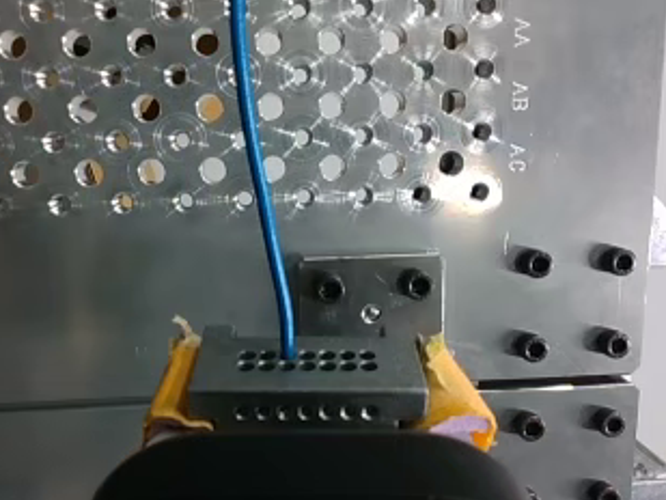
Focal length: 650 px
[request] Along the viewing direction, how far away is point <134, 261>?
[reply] 21.5 cm
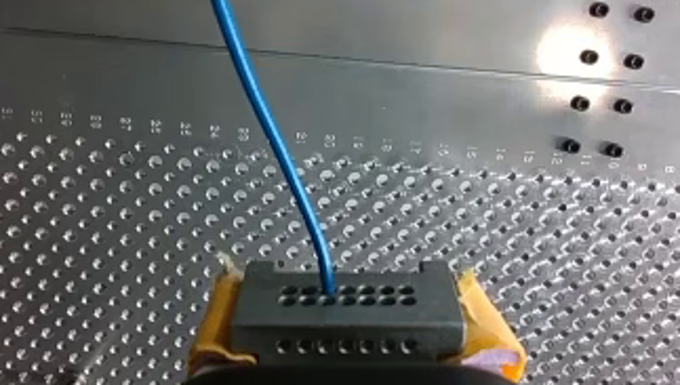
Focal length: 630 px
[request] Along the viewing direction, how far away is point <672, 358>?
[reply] 49.2 cm
